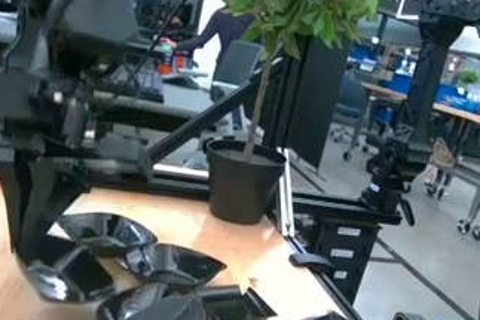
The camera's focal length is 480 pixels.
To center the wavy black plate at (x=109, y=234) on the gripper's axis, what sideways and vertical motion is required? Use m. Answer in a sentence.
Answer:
The alignment correction needed for the wavy black plate at (x=109, y=234) in the gripper frame is 0.197 metres to the left and 0.125 metres down.
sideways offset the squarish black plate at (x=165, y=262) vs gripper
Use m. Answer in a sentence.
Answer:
The sideways correction needed to align the end effector with the squarish black plate at (x=165, y=262) is 0.137 metres to the left.
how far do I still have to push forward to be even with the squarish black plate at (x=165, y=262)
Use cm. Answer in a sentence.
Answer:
Looking down the gripper's axis, the fingertips are behind the squarish black plate at (x=165, y=262) by 33.0 centimetres.
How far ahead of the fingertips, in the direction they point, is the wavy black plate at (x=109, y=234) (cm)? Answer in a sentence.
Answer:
The remaining forward travel before the fingers are even with the wavy black plate at (x=109, y=234) is 34.8 centimetres.
